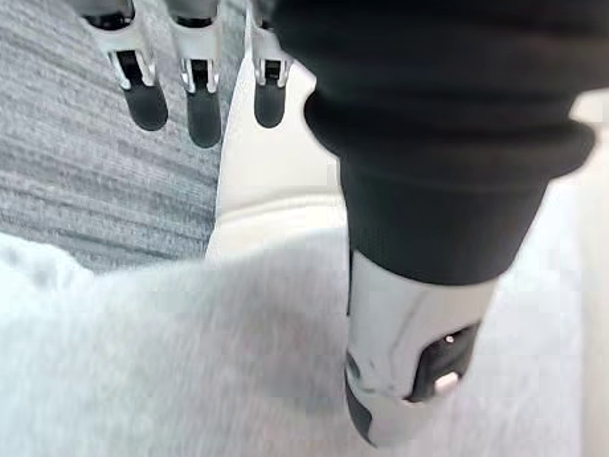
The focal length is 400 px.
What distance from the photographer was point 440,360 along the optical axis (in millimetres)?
79

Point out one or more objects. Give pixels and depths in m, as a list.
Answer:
- white cushion (105, 404): 0.103 m

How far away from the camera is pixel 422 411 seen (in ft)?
0.298

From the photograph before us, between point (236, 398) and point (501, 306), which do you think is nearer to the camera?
point (236, 398)

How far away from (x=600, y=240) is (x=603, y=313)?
2.7 centimetres

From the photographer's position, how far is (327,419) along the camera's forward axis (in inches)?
4.47

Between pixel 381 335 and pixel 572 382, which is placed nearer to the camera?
pixel 381 335

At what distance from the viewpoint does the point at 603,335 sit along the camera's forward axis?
15.3 centimetres

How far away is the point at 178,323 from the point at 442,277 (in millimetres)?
79

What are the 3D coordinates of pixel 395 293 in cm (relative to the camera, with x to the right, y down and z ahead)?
(1.5, 1.1, 7.1)

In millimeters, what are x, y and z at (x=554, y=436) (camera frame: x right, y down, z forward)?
(77, 64, 134)

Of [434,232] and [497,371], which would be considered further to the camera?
[497,371]

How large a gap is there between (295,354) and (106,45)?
11.6 cm

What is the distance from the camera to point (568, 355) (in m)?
0.147

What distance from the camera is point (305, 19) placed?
0.056 m

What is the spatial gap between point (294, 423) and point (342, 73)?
9.2cm

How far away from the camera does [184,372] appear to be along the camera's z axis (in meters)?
0.109

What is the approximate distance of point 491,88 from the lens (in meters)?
0.054
